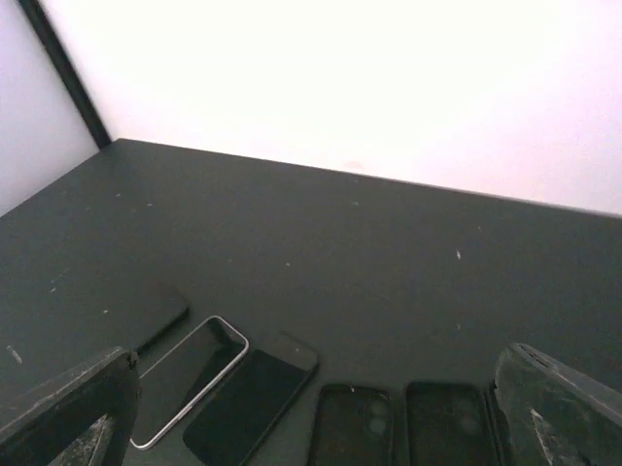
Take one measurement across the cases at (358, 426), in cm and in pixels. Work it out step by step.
Physical size ~ 7.5 cm
Endpoints: (314, 424), (393, 428)
Size in the image = sqrt((393 - 314)**2 + (428 - 424)**2) = 79 px
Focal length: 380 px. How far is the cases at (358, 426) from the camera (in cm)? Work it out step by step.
Depth = focal length * physical size / size in the image = 380 * 7.5 / 79 = 36.1 cm
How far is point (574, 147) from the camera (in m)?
0.482
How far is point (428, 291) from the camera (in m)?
0.461
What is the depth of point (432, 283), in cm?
46.8
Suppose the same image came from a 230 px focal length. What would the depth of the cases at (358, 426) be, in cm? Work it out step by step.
Depth = focal length * physical size / size in the image = 230 * 7.5 / 79 = 21.8 cm
